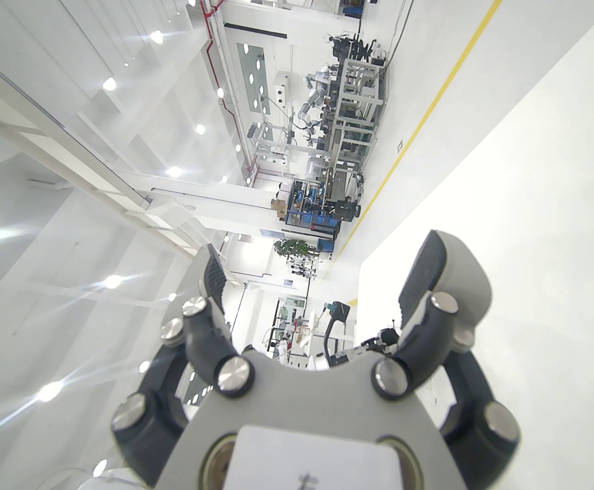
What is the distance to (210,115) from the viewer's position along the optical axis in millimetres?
5516

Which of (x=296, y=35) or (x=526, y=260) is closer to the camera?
(x=526, y=260)

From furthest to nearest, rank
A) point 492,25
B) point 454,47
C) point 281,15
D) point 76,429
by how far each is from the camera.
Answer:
point 281,15
point 76,429
point 454,47
point 492,25

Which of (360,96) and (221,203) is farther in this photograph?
(221,203)

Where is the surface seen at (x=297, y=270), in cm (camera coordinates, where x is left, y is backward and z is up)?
(55.8, -656.0, -129.0)

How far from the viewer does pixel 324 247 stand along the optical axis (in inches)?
219.97

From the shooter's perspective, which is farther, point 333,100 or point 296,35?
point 296,35

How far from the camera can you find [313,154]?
167.82 inches

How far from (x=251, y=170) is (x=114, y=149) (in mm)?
3238

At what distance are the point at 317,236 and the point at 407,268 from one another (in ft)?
16.413

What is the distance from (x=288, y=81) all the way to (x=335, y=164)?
3578mm

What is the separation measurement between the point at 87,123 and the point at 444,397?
5246 millimetres

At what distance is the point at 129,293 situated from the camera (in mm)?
4580

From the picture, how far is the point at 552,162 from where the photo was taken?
0.226 metres

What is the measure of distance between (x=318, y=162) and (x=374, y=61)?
1992 millimetres

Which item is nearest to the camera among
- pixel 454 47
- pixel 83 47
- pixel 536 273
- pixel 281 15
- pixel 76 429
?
pixel 536 273

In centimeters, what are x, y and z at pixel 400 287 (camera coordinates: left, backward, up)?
(-21.3, -51.2, -14.4)

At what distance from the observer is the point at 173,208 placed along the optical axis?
4725 mm

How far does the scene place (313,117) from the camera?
4173 mm

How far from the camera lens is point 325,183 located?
14.409 feet

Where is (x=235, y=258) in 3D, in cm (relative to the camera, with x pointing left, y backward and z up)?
(266.7, -693.3, -98.3)

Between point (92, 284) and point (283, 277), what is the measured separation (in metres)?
4.278

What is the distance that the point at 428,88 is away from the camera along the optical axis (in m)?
2.068
